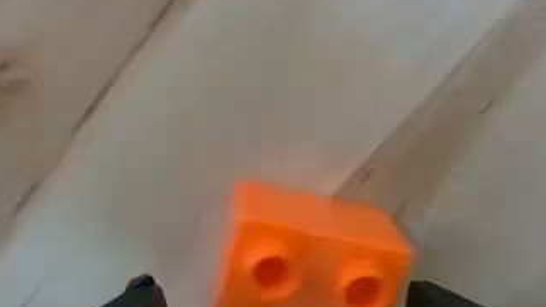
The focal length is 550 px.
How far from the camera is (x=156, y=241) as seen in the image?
110mm

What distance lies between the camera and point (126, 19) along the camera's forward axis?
98 millimetres

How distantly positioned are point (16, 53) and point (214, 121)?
0.124 ft

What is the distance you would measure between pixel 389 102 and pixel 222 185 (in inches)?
1.39

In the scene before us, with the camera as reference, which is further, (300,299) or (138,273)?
(138,273)

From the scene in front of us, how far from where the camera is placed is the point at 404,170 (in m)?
0.110

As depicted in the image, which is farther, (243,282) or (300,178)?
(300,178)

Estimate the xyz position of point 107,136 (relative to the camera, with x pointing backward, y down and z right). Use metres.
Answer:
(-0.104, -0.003, -0.032)

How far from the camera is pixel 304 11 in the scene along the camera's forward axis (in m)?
0.100

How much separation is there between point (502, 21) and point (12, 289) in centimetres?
11.0

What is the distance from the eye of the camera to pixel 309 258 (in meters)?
0.088

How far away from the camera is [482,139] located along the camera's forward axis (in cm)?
10.9

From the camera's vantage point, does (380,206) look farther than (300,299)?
Yes

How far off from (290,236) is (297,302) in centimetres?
1.2

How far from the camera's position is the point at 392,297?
90 millimetres

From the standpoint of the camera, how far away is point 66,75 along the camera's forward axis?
0.327 feet

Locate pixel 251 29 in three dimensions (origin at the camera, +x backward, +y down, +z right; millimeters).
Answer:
(-100, -22, -4)

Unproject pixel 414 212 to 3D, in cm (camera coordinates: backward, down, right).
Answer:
(-11.2, 1.2, 2.8)

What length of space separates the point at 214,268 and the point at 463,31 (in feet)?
0.216

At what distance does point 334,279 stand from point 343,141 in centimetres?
2.9

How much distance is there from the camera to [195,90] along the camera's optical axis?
10.2cm
